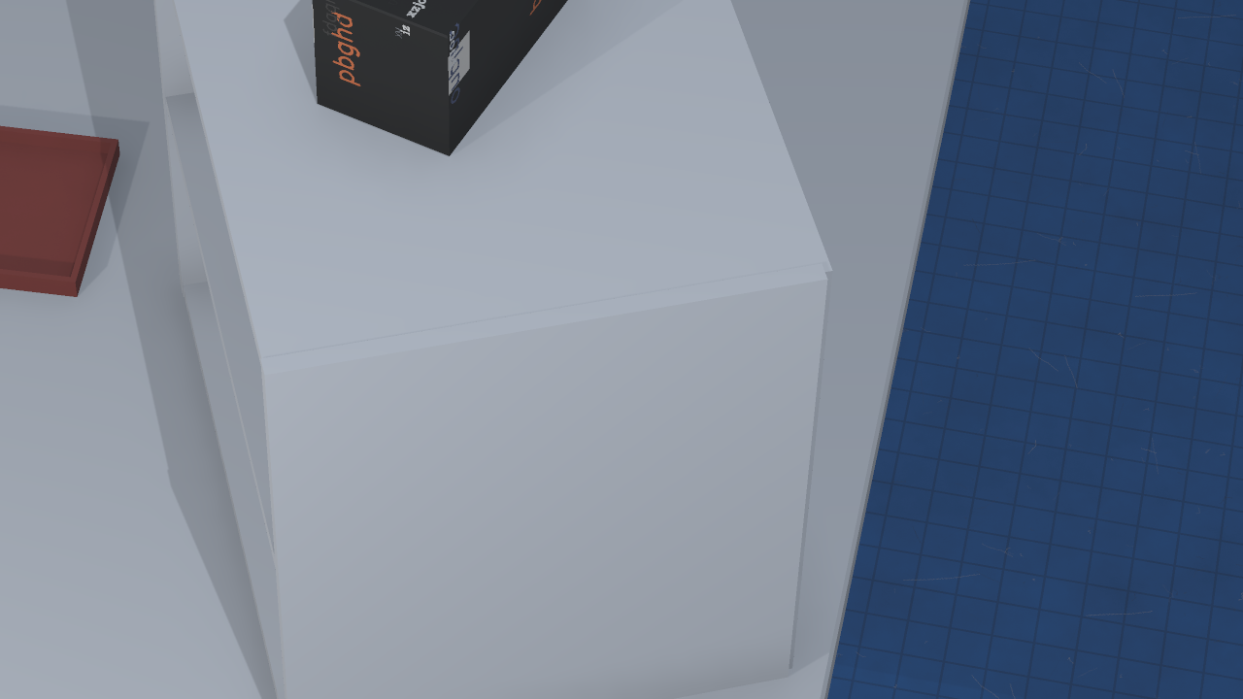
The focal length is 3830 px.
How far do you reckon the spot at pixel column 1070, row 105 is from the spot at pixel column 761, row 476? Give it in meters.
Answer: 1.4 m.
The spot at pixel column 1070, row 105 is how far from the camera? Give it in meters.
Answer: 3.0 m.
What's the straight distance from the spot at pixel column 216, row 239 over to the spot at pixel column 1030, row 77? Give it in meters.
Answer: 1.3 m.
Work out how far the spot at pixel column 230, row 407 is from the camera's viewpoint. Give it in meters.
Answer: 1.9 m.
At what distance from the camera does the spot at pixel column 1073, row 447 appear? Give it in meters.
Answer: 2.8 m.
